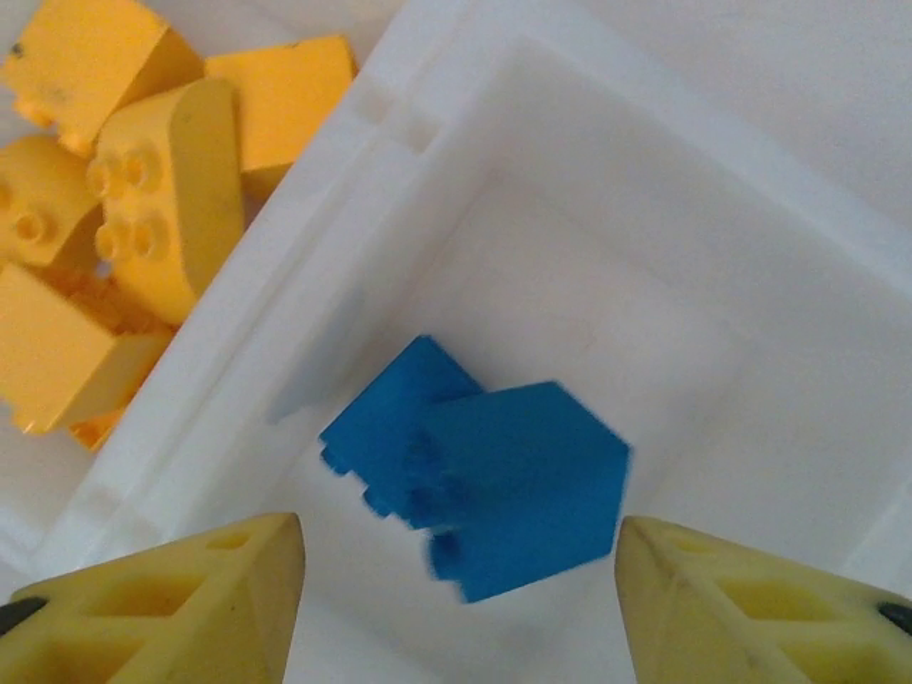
Tap the blue brick near (476, 485) on its right side, camera view. Does the blue brick near (476, 485) end up closer or farther, relative to the yellow bricks near (130, 185)?
A: farther B: closer
Answer: B
Ranked by vertical place in the image, with rank 1 nearest the top edge, which of the blue brick near (476, 485) or the yellow bricks near (130, 185) has the higher-numbered rank?
A: the blue brick B: the yellow bricks
Answer: A
From the camera's view, would pushing the yellow bricks near (130, 185) on its left side make it slide toward the blue brick near (476, 485)?
A: no B: yes
Answer: B
If the image is covered over from the bottom upward, is the blue brick near (476, 485) hidden before the yellow bricks near (130, 185)?
A: yes B: no
Answer: A
